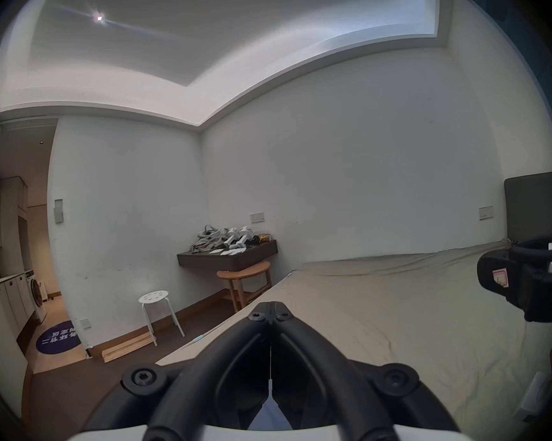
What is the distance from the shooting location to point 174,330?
142.5 cm

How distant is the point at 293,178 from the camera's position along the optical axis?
1668mm

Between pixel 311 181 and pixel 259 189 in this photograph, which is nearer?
pixel 311 181

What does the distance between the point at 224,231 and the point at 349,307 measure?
1.780m

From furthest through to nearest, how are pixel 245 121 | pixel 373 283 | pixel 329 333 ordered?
pixel 245 121
pixel 373 283
pixel 329 333

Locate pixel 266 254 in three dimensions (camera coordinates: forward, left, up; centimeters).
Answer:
(166.4, 8.6, -31.5)

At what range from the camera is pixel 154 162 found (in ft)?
5.599

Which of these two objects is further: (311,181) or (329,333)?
(311,181)

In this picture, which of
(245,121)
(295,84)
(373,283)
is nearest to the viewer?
(373,283)

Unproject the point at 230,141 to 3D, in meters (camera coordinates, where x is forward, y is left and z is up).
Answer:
(2.010, 0.539, 0.948)

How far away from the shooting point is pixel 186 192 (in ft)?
6.697

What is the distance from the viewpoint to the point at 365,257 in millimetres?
1396

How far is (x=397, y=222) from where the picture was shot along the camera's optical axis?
1.240 metres

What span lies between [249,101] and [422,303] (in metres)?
2.342

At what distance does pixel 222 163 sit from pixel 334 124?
1.363 m

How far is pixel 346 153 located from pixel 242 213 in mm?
1262

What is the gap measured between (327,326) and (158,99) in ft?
8.925

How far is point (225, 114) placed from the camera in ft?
6.462

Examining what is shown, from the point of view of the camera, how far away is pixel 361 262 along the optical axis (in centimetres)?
133.8

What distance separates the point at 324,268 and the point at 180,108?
2.556 meters

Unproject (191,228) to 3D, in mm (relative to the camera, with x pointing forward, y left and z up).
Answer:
(2033, 1011, -93)

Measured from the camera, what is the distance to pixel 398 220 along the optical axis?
1.235 meters

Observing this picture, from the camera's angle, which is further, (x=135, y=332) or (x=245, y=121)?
(x=245, y=121)
